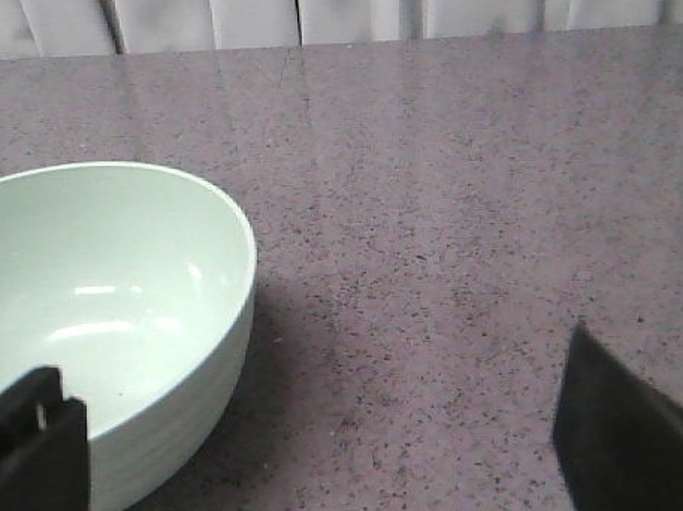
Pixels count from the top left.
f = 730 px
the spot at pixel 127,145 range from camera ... 61.2cm
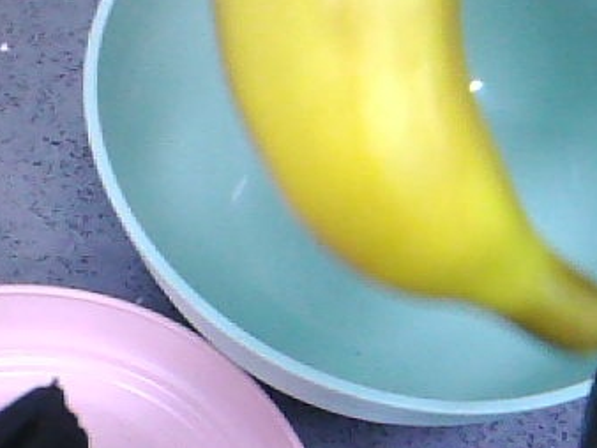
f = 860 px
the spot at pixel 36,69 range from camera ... 35.7cm
